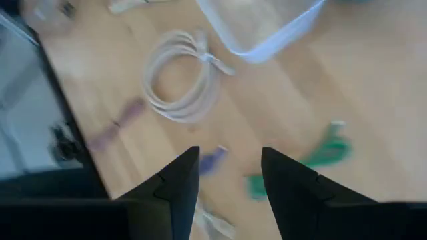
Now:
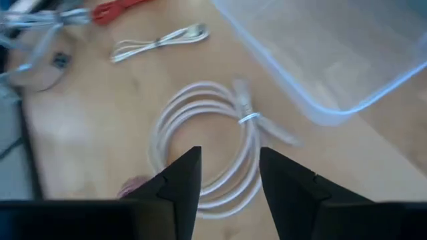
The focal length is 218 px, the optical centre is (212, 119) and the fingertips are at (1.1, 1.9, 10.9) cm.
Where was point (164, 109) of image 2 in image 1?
[151, 51]
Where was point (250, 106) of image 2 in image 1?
[206, 49]
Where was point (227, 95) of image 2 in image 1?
[192, 41]
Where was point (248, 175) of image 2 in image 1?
[201, 93]
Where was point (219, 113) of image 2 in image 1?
[187, 54]
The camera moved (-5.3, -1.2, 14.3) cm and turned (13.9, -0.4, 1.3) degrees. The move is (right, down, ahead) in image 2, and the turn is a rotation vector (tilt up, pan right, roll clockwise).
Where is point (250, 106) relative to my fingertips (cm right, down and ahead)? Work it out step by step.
Same point in image 1: (206, 49)
Lens distortion: small
Without the rotation = (206, 49) rotated by (-13.9, 0.4, -1.3) degrees = (207, 104)
Shift in x = 207 − 250 = -43 px
Pixels from centre = 207 − 212 = -5 px
Depth = (focal length × move right − pixels from centre × move ahead) ÷ shift = (218 × (-5.3) − (-5) × 14.3) ÷ (-43) = (-1155.4 − (-71.5)) ÷ (-43) = -1083.9 ÷ (-43) = 25.2 cm
Right of the camera = (x − centre x) × depth ÷ focal length = (250 − 212) × 25.2 ÷ 218 = 4.4 cm
Down from the camera = (y − centre y) × depth ÷ focal length = (106 − 119) × 25.2 ÷ 218 = -1.5 cm
From the fingertips = (right, down, depth) − fingertips = (4.4, -1.5, 25.2) − (1.1, 1.9, 10.9) = (3.3, -3.4, 14.3) cm
Between the fingers? no
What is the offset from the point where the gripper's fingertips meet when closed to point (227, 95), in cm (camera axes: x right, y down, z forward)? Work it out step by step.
Same point in image 1: (192, 41)
Lens distortion: small
Without the rotation = (192, 41) rotated by (-13.9, 0.4, -1.3) degrees = (193, 97)
Shift in x = 193 − 227 = -34 px
Pixels from centre = 193 − 212 = -19 px
Depth = (focal length × move right − pixels from centre × move ahead) ÷ shift = (218 × (-5.3) − (-19) × 14.3) ÷ (-34) = (-1155.4 − (-271.7)) ÷ (-34) = -883.7 ÷ (-34) = 26.0 cm
Right of the camera = (x − centre x) × depth ÷ focal length = (227 − 212) × 26.0 ÷ 218 = 1.8 cm
Down from the camera = (y − centre y) × depth ÷ focal length = (95 − 119) × 26.0 ÷ 218 = -2.9 cm
From the fingertips = (right, down, depth) − fingertips = (1.8, -2.9, 26.0) − (1.1, 1.9, 10.9) = (0.7, -4.8, 15.1) cm
Between the fingers? no
